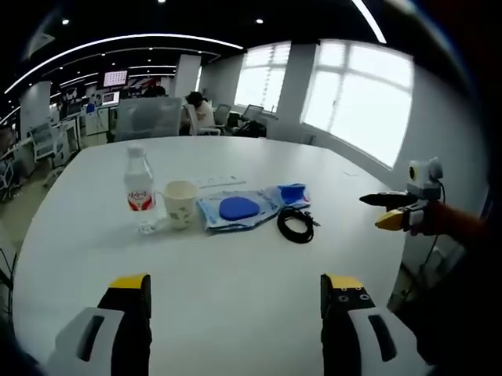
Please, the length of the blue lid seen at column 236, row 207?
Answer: 4.0 inches
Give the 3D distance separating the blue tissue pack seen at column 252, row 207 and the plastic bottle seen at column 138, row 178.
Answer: 10.9 inches
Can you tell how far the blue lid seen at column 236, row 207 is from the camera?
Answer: 16.1 inches
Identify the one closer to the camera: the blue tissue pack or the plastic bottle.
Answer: the plastic bottle
